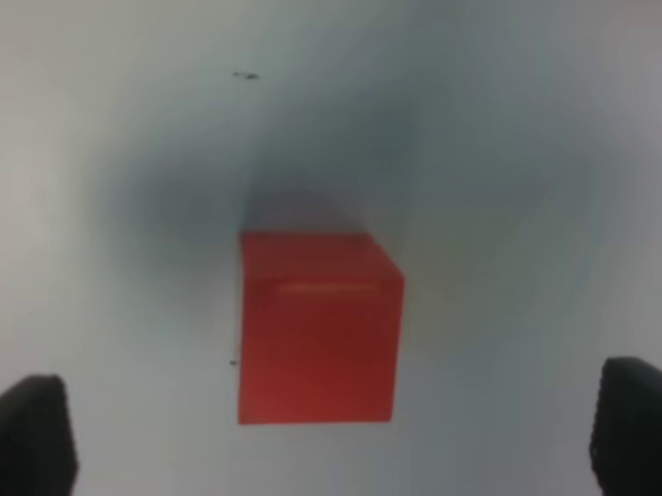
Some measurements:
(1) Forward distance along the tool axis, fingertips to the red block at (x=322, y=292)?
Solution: 5.3 cm.
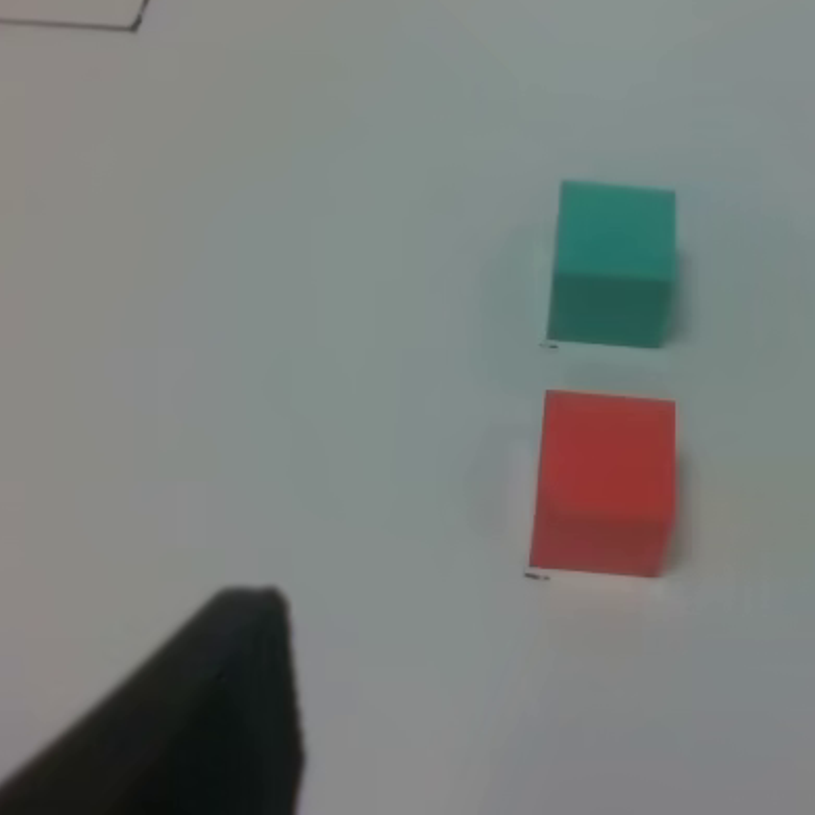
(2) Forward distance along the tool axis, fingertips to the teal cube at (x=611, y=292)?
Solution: 29.3 cm.
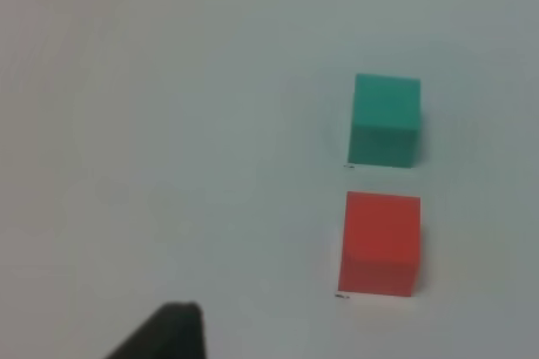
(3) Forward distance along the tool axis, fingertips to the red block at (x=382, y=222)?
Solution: 23.2 cm.
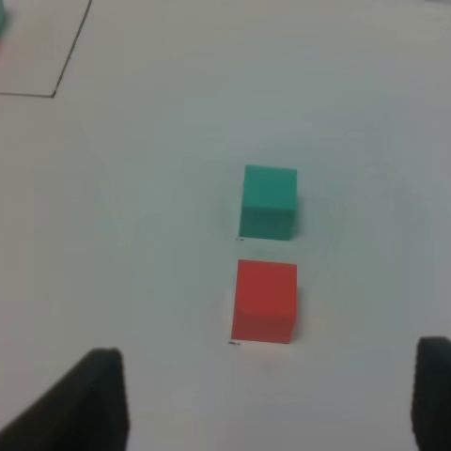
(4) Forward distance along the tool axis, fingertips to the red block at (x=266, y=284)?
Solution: 23.1 cm.
